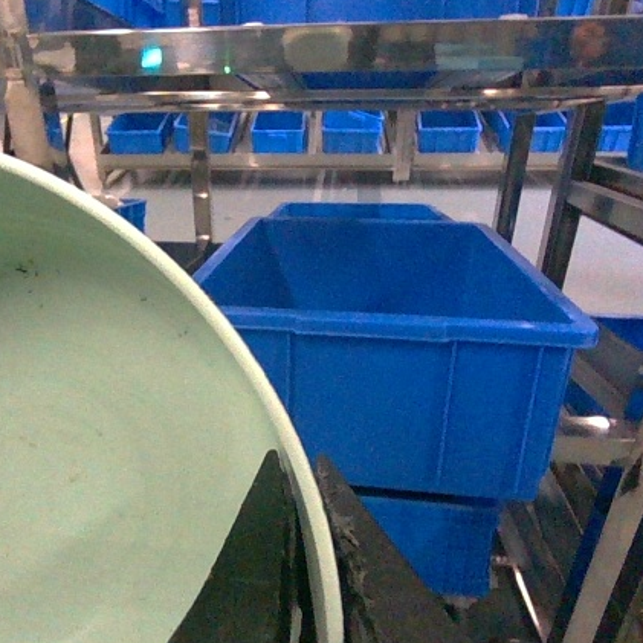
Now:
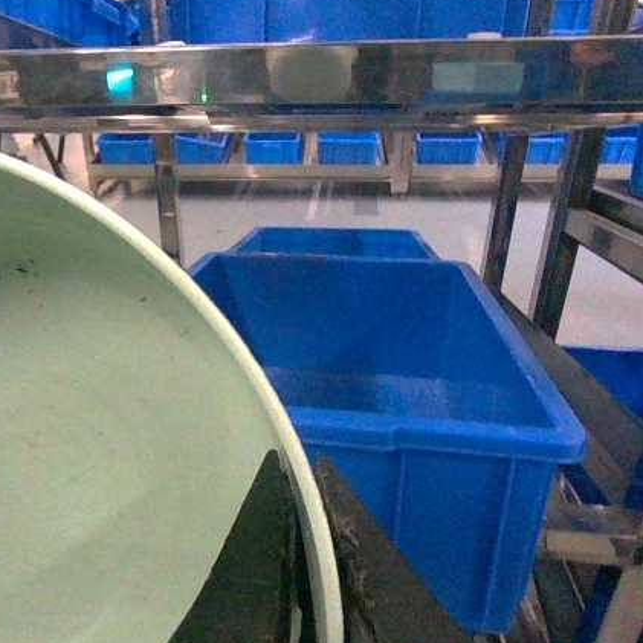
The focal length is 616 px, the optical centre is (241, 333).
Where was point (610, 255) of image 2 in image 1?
[609, 220]
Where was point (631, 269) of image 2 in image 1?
[628, 229]
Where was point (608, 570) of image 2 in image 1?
[611, 468]
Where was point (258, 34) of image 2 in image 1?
[300, 20]
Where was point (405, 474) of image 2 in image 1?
[455, 362]
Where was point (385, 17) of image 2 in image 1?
[413, 5]
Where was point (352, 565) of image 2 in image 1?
on the gripper
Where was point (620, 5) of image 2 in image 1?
out of view
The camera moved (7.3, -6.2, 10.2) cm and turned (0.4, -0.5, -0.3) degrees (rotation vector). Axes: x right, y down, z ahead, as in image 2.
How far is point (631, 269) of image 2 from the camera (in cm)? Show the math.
In image 1: (628, 229)
Lens distortion: small
Without the rotation = (628, 229) rotated by (-0.4, 0.5, 0.3) degrees = (636, 235)
Shift in y = 235 - 269 = -34 px
Pixels from centre = 235 - 333 = -98 px
Depth = (focal length * move down - pixels from centre * move ahead) / shift = (616 * (-6.2) - (-98) * 10.2) / (-34) = (-3819.2 - (-999.6)) / (-34) = -2819.6 / (-34) = 82.9 cm
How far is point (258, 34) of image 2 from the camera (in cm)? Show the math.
In image 1: (300, 20)
Lens distortion: small
Without the rotation = (300, 20) rotated by (-0.4, 0.5, 0.3) degrees = (307, 25)
Shift in x = 307 - 258 = 49 px
Pixels from centre = 307 - 241 = 66 px
Depth = (focal length * move right - pixels from centre * move ahead) / shift = (616 * 7.3 - 66 * 10.2) / 49 = (4496.8 - 673.2) / 49 = 3823.6 / 49 = 78.0 cm
